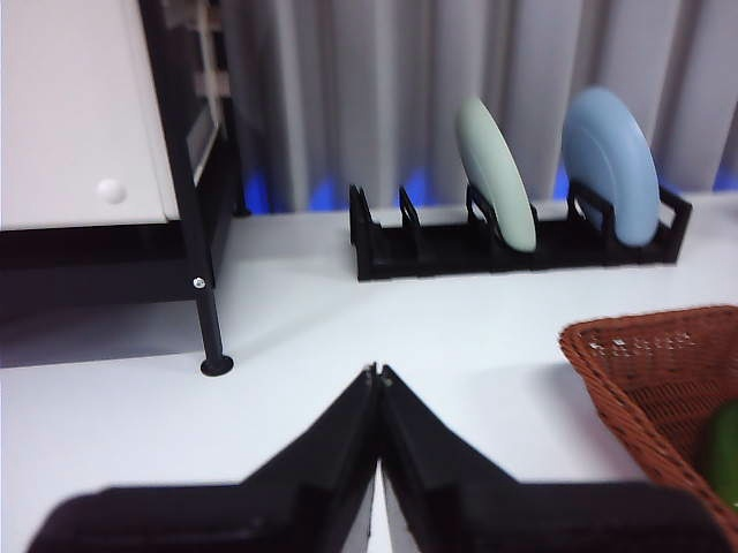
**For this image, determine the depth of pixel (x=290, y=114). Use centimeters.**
That's 75.0 cm.

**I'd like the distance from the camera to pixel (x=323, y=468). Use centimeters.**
8.2 cm from the camera.

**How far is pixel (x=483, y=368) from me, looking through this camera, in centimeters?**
I'd say 48.2 cm.

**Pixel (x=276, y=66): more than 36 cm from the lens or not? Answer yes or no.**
Yes.

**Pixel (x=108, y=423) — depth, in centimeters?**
About 42.0 cm from the camera.

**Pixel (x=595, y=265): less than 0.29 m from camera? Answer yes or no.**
No.

